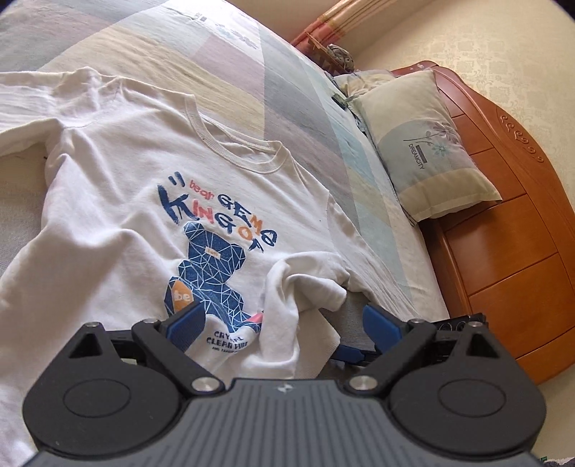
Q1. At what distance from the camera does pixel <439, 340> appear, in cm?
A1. 8.4 cm.

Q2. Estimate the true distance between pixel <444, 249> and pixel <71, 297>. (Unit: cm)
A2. 97.0 cm.

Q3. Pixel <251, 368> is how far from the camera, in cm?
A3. 18.6 cm.

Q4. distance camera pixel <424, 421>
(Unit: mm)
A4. 42 mm.

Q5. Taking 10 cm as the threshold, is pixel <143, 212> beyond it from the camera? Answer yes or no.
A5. Yes.

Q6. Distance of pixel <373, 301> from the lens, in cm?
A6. 40.0 cm.

